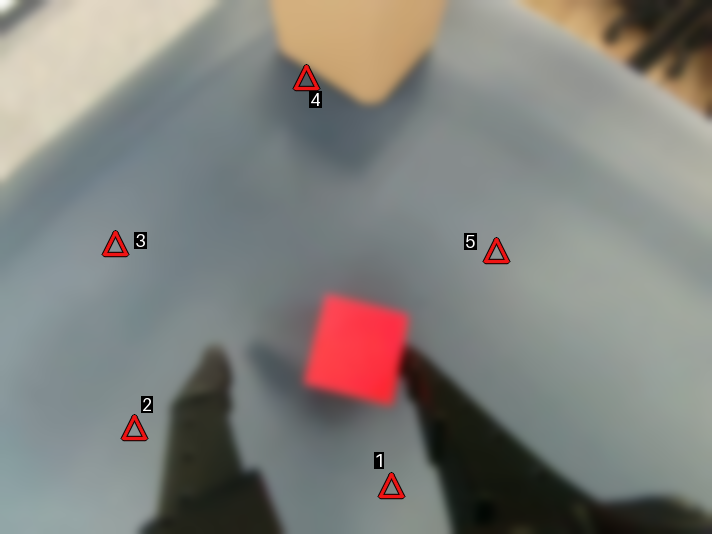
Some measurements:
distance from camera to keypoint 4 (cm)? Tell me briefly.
Looks like 17.7 cm.
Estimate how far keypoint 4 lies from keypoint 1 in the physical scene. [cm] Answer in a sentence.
The distance is about 23.7 cm.
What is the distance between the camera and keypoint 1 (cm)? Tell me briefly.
Somewhere near 13.2 cm.
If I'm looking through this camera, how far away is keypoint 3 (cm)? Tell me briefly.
Estimated at 14.8 cm.
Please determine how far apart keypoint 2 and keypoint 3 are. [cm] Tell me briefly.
9.5 cm
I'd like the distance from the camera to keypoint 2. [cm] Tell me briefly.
Close to 13.1 cm.
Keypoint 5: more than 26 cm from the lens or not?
no
